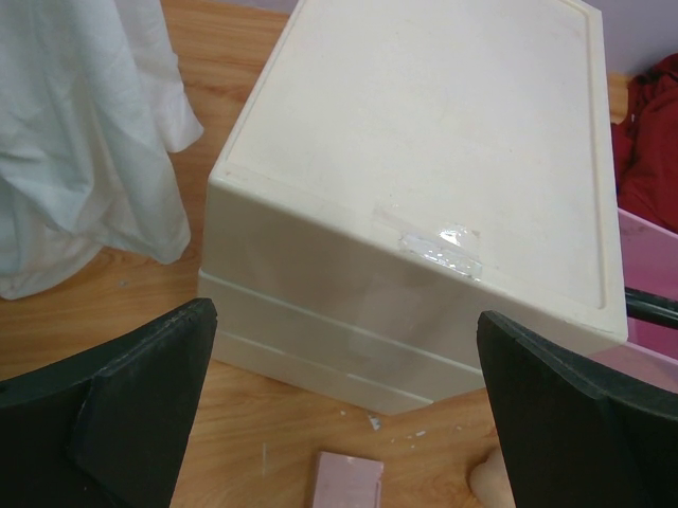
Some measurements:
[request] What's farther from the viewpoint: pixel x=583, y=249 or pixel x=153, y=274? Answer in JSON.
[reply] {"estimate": "pixel x=153, y=274"}
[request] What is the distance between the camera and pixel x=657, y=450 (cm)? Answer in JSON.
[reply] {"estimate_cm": 6.2}
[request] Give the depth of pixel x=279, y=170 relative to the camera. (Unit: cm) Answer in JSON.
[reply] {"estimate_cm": 16.3}
